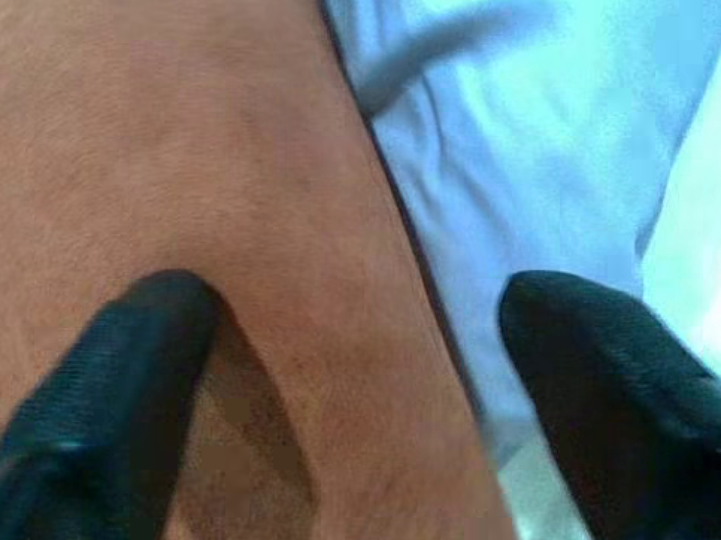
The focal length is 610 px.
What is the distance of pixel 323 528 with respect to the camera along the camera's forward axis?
0.12 meters

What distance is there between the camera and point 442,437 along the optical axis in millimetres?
129

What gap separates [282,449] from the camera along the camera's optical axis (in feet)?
0.39

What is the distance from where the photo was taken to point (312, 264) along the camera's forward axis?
128mm

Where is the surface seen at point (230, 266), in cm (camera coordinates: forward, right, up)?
(11.7, -2.6, 0.1)

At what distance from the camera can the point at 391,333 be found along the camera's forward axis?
5.27 inches

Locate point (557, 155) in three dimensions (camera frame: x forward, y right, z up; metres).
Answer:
(0.153, 0.049, 0.029)

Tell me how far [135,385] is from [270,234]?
61mm

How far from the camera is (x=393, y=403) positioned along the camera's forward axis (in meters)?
0.13

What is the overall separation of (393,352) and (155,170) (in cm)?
6.3

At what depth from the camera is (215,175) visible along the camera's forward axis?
0.12m

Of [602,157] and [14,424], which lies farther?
[602,157]

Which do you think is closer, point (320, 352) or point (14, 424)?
point (14, 424)

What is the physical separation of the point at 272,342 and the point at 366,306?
0.077 ft

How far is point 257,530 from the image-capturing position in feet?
0.38

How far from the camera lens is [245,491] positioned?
116mm

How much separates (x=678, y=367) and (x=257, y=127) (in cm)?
9.3

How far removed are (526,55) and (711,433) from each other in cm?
11.2

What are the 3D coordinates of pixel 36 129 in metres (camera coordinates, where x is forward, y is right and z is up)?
(0.114, -0.064, 0.028)

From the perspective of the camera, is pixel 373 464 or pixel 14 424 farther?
pixel 373 464
